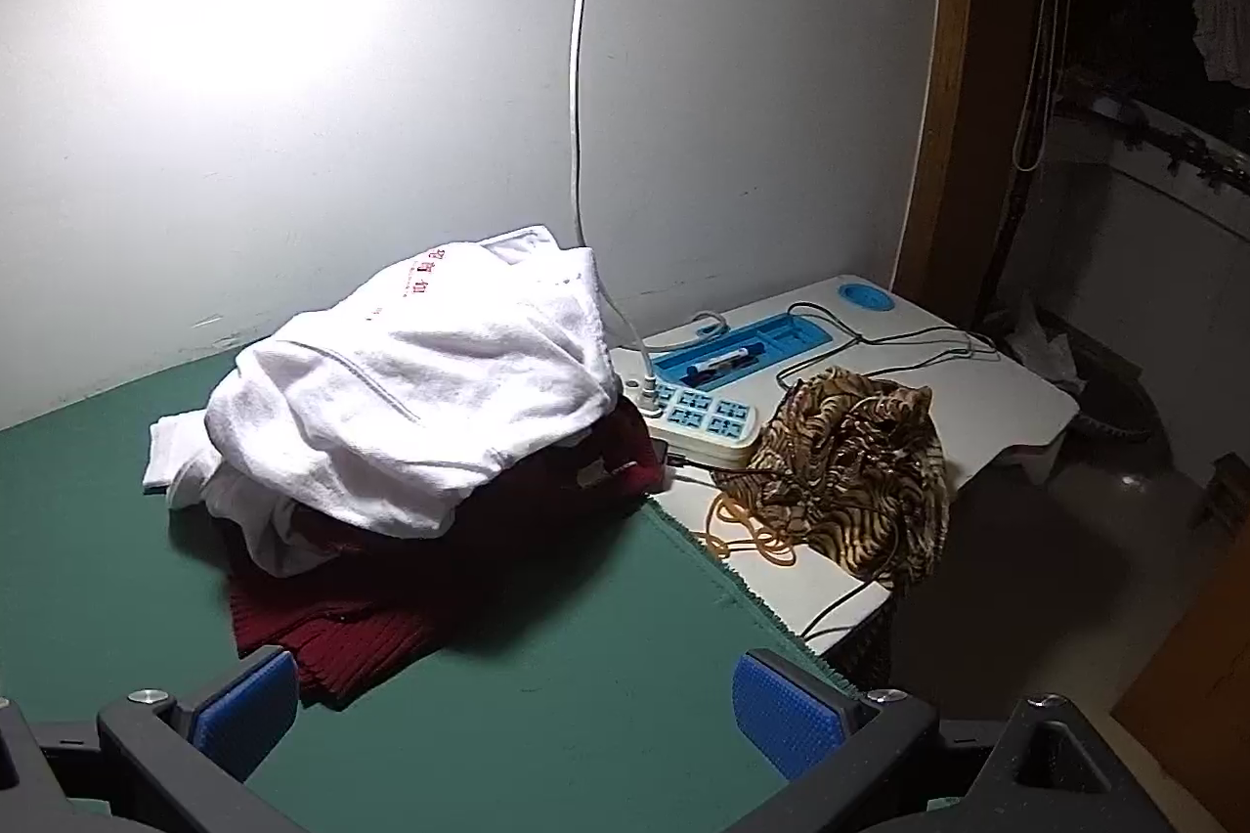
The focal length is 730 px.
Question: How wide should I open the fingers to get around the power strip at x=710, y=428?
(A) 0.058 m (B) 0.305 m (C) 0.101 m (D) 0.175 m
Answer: (C) 0.101 m

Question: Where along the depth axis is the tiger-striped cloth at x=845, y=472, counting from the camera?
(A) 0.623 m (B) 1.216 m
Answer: (A) 0.623 m

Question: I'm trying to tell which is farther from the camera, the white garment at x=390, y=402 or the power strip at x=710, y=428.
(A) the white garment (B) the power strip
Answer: (B) the power strip

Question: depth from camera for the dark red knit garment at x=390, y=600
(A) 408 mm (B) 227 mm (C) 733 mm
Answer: (A) 408 mm

